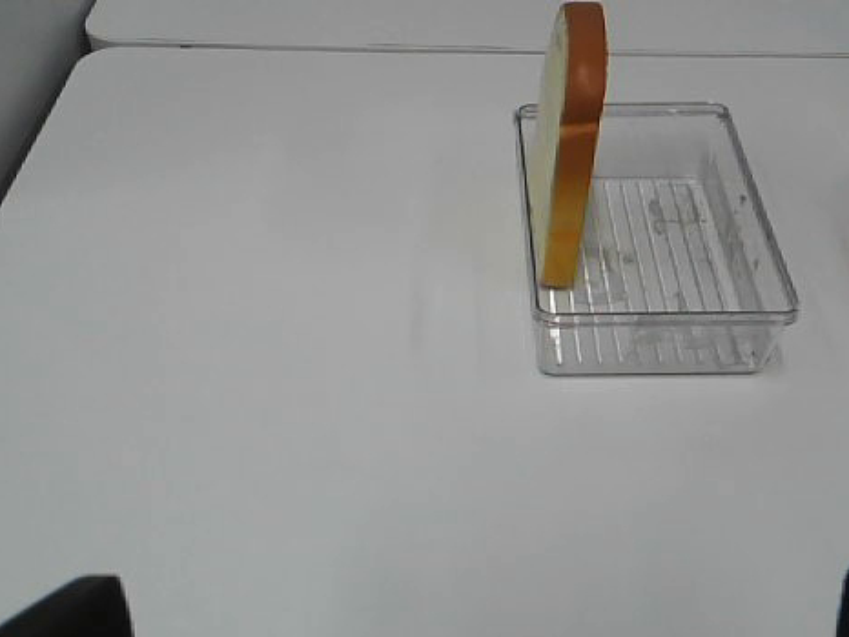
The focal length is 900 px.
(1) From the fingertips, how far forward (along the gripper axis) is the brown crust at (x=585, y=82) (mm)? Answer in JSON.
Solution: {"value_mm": 363}
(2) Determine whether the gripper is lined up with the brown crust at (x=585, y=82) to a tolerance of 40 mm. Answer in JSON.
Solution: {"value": false}
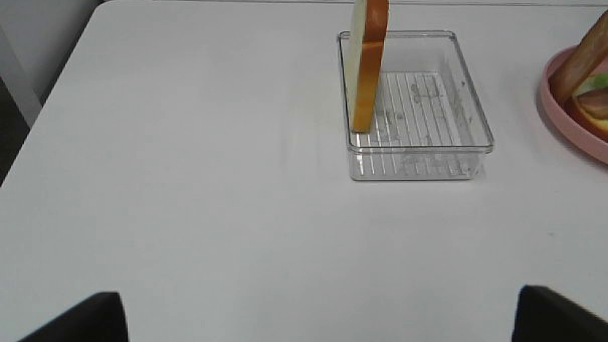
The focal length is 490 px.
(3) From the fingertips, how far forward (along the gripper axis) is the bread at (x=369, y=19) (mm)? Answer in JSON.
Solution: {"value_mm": 365}
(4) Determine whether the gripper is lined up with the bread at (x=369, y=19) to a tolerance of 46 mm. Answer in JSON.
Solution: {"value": false}
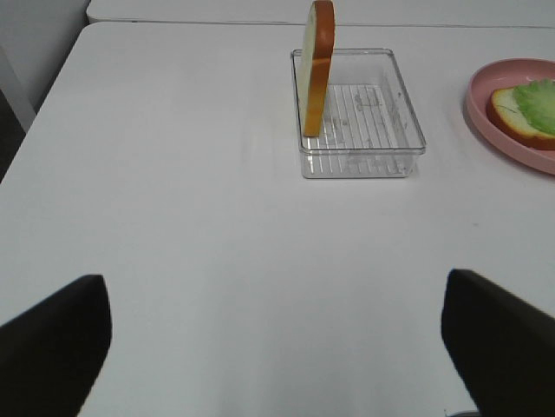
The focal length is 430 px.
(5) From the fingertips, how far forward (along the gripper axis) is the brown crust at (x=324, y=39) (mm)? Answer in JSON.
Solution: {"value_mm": 362}
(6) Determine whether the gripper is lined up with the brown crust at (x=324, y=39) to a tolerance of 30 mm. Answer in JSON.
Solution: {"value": false}
